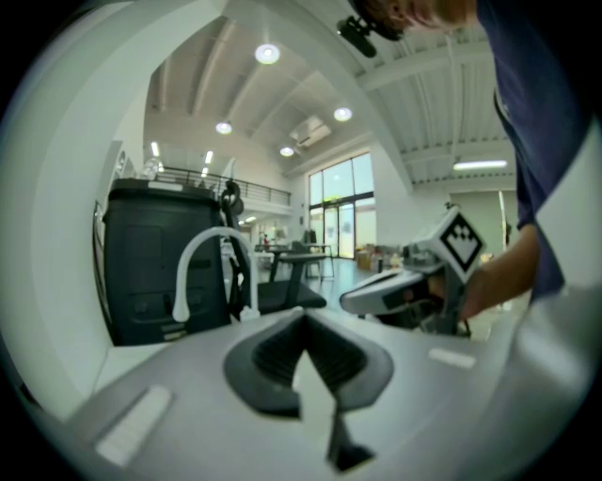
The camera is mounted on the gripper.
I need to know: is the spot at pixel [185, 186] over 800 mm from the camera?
Nope
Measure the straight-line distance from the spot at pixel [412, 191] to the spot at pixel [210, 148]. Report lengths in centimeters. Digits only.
718.6
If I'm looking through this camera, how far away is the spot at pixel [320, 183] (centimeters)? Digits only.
629.3
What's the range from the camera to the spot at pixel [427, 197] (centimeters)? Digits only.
324.7
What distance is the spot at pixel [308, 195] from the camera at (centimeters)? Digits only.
667.3
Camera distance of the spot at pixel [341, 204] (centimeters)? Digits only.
555.1
